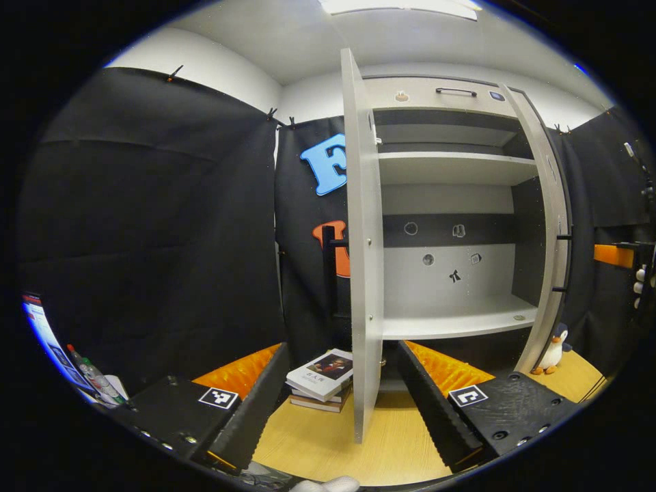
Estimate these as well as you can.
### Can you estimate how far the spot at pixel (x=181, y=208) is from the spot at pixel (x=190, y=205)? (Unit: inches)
1.6 in

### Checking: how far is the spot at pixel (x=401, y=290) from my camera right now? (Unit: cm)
66.8 cm

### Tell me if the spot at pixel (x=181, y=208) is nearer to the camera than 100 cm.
yes

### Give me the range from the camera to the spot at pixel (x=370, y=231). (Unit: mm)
241 mm

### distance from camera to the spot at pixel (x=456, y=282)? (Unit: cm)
61.5 cm

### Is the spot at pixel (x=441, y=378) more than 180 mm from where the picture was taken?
no

